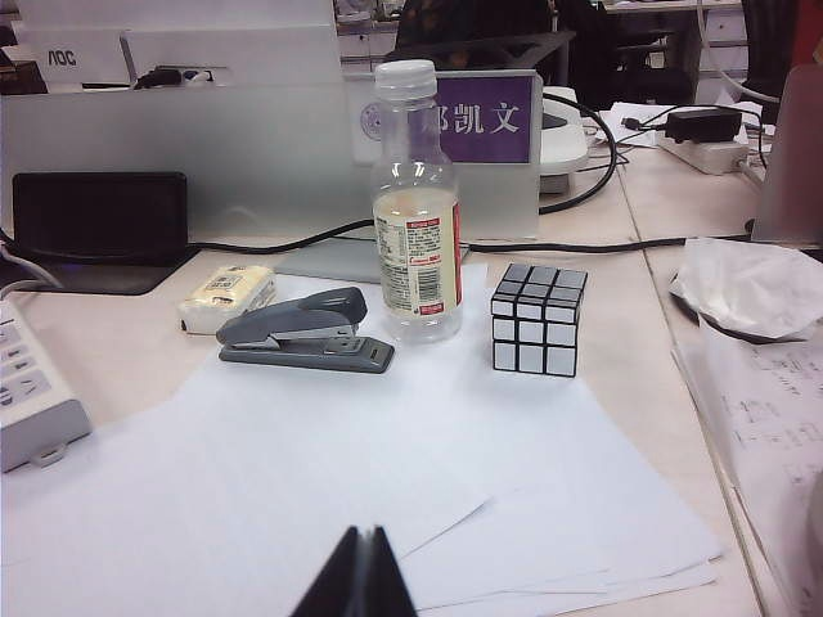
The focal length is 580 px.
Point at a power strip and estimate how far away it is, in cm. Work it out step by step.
Location: (715, 160)
Endpoints: (669, 150), (743, 160)
Apparent size = √((743 − 669)² + (160 − 150)²) = 75 px
True size ≈ 10.3 cm
Depth = focal length × true size ÷ apparent size = 580 × 10.3 ÷ 75 = 79.7 cm
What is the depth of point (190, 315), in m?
0.487
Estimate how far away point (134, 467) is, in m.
0.361
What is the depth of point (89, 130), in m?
0.654
